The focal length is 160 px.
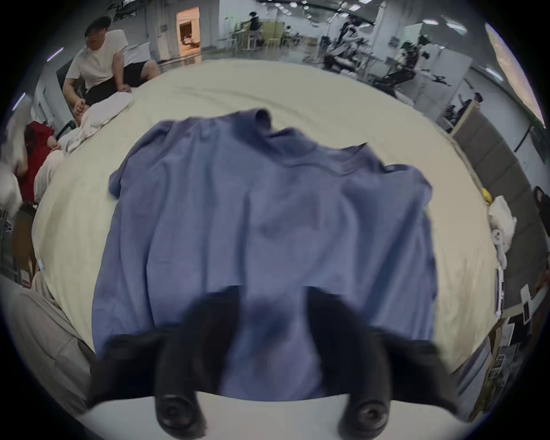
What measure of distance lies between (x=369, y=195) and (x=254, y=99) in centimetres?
30.0

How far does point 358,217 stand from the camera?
191 millimetres

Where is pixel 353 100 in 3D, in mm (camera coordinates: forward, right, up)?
(369, 240, 370)

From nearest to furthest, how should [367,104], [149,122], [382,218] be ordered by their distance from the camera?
[382,218], [149,122], [367,104]

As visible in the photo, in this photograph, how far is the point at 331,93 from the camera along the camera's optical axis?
1.187 ft

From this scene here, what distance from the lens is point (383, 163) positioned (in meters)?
0.240

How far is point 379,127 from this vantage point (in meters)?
0.309

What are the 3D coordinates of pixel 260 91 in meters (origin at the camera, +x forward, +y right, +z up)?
(0.311, -0.036, 0.312)

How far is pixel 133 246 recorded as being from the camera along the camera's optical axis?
0.137 m

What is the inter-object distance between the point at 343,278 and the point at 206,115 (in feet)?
1.097

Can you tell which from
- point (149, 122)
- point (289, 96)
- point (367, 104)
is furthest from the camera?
point (367, 104)

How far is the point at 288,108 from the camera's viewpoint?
0.281 meters

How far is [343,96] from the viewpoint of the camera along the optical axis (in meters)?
0.369

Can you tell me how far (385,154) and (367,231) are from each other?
0.189 metres

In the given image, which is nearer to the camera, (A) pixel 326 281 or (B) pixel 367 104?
(A) pixel 326 281

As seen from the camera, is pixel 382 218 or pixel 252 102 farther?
pixel 252 102

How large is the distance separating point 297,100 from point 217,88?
8.33 inches

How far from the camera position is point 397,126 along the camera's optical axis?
0.343 meters

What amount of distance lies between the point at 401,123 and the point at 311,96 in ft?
1.069

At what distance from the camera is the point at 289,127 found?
249 mm

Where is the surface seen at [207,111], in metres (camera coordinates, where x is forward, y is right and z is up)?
(0.249, -0.132, 0.212)

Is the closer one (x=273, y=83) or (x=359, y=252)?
(x=359, y=252)
